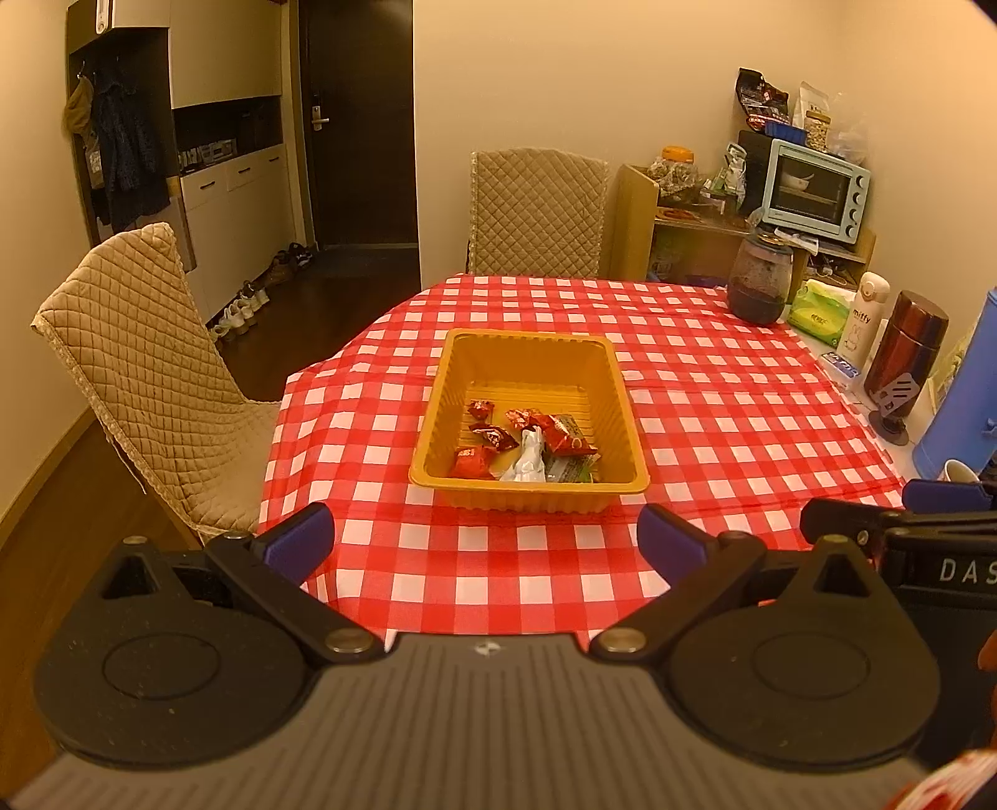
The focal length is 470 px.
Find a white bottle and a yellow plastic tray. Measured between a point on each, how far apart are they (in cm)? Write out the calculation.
White bottle: pixel (873, 288), depth ≈ 58.8 cm
Yellow plastic tray: pixel (514, 369), depth ≈ 62.2 cm
Offset across the image ≈ 66.5 cm
Depth offset = 62.2 - 58.8 = 3.4 cm
Straight-line distance = sqrt(offset across the image^2 + depth offset^2) = sqrt(66.5^2 + 3.4^2) = 66.6 cm
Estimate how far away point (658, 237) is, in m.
1.604
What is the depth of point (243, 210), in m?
2.403
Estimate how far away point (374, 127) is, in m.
2.817
